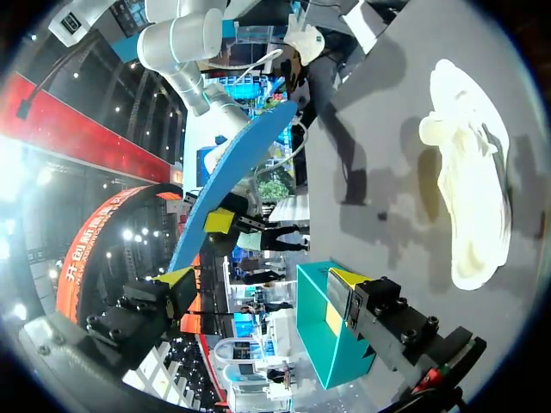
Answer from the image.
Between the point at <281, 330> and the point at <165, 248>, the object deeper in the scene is the point at <165, 248>.
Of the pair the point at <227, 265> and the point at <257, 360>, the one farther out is the point at <227, 265>.
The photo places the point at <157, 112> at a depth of 17 ft.
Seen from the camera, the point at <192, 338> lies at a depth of 18 ft.
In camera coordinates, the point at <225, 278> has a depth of 21 ft.
